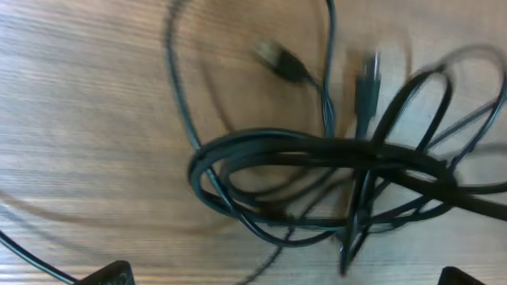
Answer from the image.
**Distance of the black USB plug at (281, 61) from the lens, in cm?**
about 19.6 cm

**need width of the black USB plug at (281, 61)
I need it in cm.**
about 1.4 cm

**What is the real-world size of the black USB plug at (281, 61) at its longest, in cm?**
about 3.5 cm

